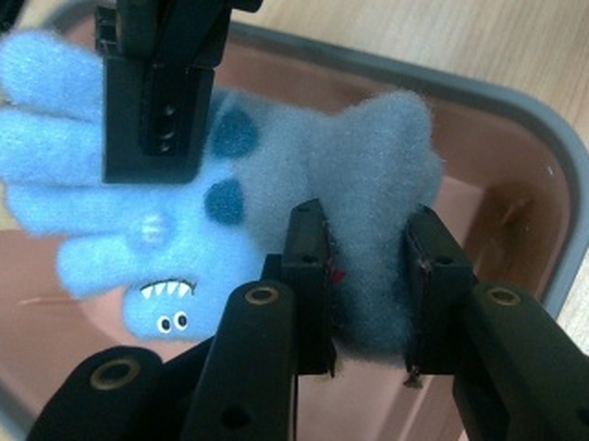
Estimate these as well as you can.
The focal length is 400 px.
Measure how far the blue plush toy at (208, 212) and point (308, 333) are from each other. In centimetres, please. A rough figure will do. about 5 centimetres
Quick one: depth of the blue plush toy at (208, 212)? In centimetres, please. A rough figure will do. about 11 centimetres
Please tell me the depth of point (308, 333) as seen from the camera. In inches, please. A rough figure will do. about 3 inches
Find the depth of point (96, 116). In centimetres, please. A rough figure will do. about 12 centimetres
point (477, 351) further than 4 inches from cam no
